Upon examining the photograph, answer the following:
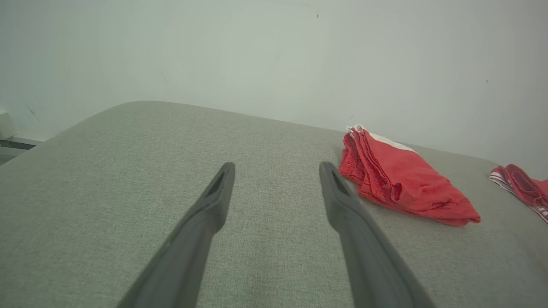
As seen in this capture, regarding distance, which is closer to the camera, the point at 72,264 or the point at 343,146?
the point at 72,264

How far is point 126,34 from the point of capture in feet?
1.80

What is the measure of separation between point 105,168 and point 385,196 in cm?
35.3

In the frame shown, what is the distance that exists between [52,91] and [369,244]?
963 mm

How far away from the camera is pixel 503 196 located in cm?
37.2

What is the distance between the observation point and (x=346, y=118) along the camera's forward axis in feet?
2.22

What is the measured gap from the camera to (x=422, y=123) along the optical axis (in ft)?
2.25

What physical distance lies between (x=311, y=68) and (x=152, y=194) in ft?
1.77

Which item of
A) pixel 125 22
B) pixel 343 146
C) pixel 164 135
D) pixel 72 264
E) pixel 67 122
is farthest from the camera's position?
pixel 67 122

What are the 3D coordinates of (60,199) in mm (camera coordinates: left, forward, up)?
(229, 209, -40)

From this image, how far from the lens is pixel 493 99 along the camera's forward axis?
0.64 m

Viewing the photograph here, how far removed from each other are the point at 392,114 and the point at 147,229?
2.379ft

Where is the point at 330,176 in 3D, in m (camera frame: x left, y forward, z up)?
(-0.025, 0.093, -0.006)

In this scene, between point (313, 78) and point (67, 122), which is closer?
point (313, 78)

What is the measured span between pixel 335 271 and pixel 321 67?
0.56m

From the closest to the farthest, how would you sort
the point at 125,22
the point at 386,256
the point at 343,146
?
the point at 386,256
the point at 343,146
the point at 125,22

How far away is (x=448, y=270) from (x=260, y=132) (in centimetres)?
33.4

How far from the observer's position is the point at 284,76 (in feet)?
2.01

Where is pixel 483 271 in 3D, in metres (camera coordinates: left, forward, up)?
(-0.242, 0.228, -0.128)

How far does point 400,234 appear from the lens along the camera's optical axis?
24.8 centimetres

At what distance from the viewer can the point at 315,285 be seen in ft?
0.62

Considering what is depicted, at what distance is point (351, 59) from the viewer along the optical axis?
0.59m
